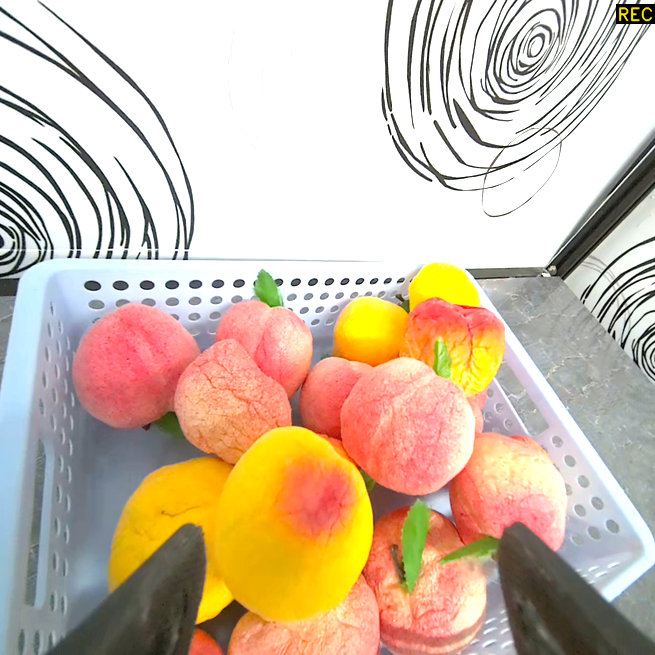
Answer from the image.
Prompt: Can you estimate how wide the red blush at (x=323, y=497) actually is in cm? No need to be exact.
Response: 3

